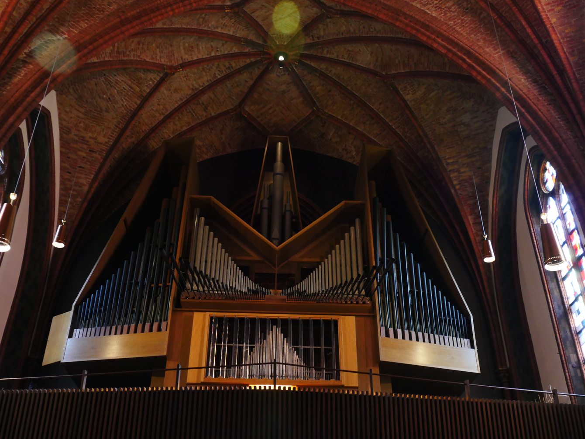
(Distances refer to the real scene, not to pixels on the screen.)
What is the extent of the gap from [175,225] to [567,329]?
7981 mm

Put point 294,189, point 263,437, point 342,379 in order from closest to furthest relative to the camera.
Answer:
1. point 263,437
2. point 342,379
3. point 294,189

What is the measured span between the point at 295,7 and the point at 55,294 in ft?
28.2

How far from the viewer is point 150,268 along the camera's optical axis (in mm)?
11576

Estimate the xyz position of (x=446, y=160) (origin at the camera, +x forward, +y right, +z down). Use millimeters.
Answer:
(14674, 3699, -1412)

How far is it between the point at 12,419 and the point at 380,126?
1101cm

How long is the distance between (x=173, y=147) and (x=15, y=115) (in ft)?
12.1

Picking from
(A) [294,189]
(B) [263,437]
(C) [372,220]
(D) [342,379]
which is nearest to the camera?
(B) [263,437]

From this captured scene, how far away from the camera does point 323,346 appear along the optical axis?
1034 cm

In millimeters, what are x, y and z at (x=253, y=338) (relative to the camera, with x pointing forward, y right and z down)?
(10494, -666, 2047)

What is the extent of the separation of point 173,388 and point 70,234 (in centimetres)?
698

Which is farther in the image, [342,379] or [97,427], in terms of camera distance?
[342,379]

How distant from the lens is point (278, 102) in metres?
16.3

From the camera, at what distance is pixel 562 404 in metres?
8.72

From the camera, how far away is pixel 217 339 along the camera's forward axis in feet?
34.4

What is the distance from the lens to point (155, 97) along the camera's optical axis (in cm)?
1491

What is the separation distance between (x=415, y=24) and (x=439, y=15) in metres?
0.47

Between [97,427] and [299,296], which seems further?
[299,296]

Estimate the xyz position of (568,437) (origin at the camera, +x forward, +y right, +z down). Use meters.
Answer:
(8.50, 3.84, 3.03)

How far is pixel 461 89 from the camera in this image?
14.1 m

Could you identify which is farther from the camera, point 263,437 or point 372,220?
point 372,220

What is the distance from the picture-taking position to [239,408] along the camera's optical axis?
27.5 feet

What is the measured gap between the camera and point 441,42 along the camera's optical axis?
11.8m
